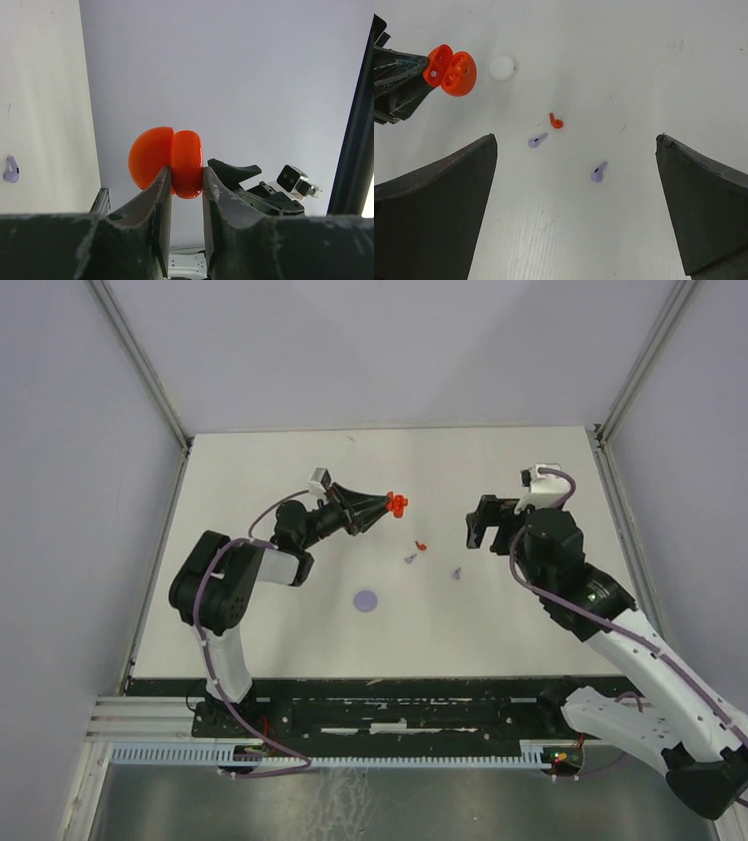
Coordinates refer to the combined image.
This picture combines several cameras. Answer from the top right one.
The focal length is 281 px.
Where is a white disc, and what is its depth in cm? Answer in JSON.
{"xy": [502, 68], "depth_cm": 50.6}
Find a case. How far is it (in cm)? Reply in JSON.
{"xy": [452, 70], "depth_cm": 28.9}
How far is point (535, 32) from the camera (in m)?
0.545
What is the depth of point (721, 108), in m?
0.420
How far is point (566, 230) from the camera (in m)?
0.393
